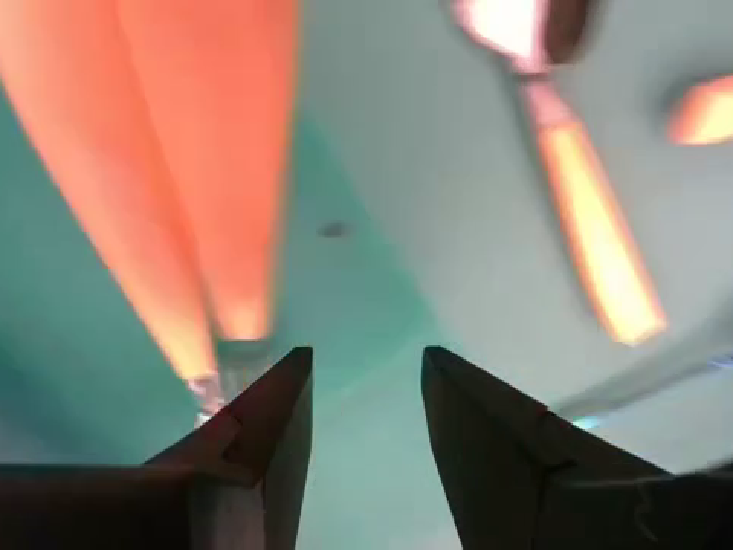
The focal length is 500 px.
remaining end effector advance to the orange handle at pixel x=613, y=274?
A) 90 millimetres
B) 181 millimetres
C) 362 millimetres
A) 90 millimetres
In order to align with the orange handle at pixel x=613, y=274, should the arm translate left or right?
A) left
B) right
B) right
